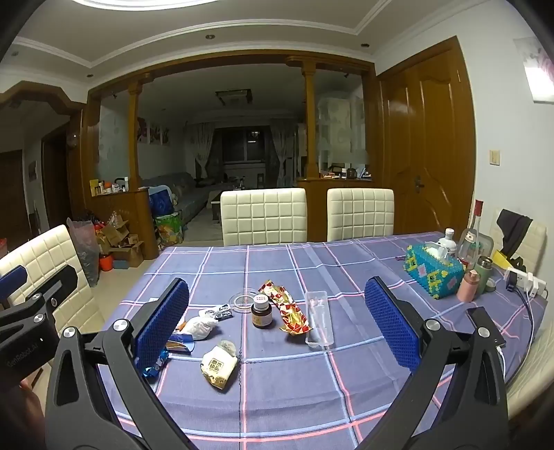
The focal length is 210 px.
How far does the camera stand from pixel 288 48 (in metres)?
1.771

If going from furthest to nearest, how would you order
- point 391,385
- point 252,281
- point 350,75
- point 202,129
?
point 202,129 > point 350,75 > point 252,281 > point 391,385

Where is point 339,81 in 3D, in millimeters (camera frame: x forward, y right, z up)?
(2581, 932, 2095)

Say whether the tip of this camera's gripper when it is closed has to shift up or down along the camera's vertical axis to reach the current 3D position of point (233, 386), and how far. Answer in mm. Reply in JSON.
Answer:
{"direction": "down", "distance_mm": 240}

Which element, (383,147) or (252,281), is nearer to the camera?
(252,281)

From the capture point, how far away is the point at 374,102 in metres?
2.046

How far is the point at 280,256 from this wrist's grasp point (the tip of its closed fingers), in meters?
0.641

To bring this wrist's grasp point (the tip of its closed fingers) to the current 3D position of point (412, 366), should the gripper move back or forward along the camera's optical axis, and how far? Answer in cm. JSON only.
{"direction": "back", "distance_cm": 6.8}

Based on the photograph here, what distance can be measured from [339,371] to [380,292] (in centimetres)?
30.7

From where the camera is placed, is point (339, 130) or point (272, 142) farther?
point (272, 142)

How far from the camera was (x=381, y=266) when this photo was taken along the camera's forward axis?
656mm

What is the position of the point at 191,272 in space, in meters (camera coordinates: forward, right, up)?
(0.649, -0.277, -0.165)

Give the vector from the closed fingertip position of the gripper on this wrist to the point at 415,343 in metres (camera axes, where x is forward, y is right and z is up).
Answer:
(-0.065, 0.057, -0.014)

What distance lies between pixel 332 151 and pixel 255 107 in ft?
10.803

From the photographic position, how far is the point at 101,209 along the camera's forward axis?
2.046 m

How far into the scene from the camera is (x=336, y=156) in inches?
100.33

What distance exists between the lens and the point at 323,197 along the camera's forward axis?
89.20 inches

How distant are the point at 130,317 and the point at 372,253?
82.2 cm

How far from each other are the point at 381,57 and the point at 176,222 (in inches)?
134.27

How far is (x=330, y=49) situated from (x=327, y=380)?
2.765 meters

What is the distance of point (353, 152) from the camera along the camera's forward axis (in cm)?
249.7

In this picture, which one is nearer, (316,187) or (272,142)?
(316,187)

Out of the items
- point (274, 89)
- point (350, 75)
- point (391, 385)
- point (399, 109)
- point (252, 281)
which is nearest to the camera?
point (391, 385)

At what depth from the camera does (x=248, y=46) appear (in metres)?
1.726

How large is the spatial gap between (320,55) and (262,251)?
91.24 inches

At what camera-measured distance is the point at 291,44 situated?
175.0 centimetres

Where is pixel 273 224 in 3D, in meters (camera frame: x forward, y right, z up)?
(0.997, -0.016, -0.011)
